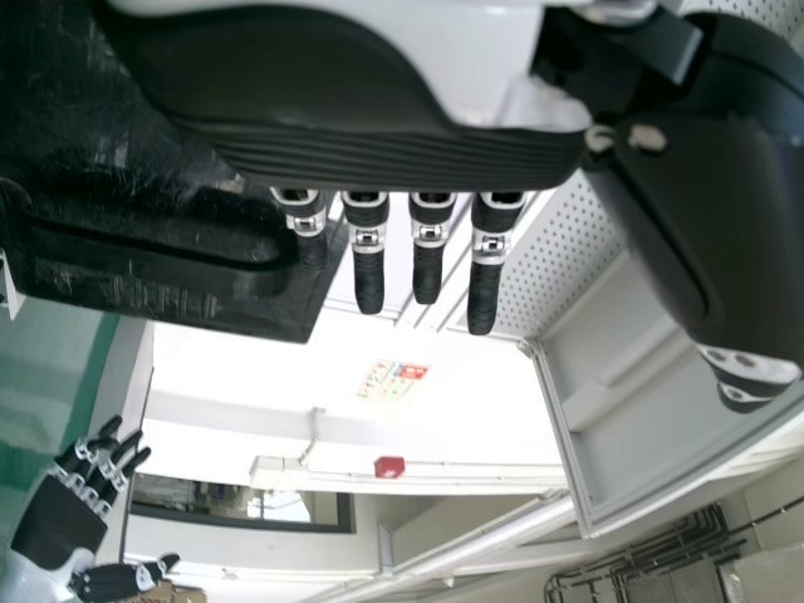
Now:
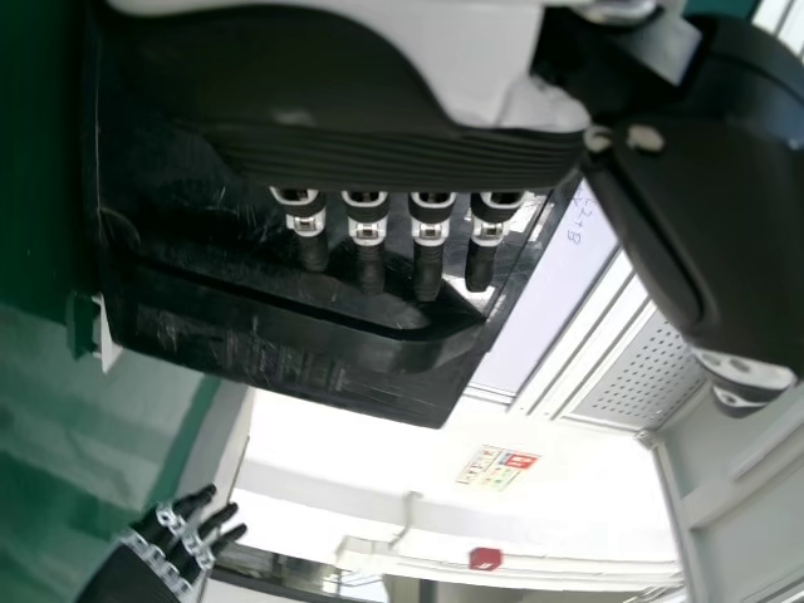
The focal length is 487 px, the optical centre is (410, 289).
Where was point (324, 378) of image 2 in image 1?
[199, 307]
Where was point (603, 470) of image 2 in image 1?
[492, 378]
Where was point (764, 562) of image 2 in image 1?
[639, 460]
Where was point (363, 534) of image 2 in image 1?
[273, 452]
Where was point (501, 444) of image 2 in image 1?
[393, 357]
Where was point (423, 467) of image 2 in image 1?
[322, 384]
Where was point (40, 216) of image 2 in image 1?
out of view
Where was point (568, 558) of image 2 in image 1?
[468, 463]
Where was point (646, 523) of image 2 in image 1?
[539, 427]
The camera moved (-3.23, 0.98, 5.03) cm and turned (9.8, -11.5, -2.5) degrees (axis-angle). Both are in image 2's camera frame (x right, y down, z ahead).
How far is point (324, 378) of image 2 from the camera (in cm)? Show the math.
In image 1: (199, 307)
Lens distortion: too large to triangulate
Depth by eye ≈ 31.7 cm
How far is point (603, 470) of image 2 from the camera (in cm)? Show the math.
In image 1: (492, 378)
Lens distortion: too large to triangulate
Depth by eye ≈ 115.1 cm
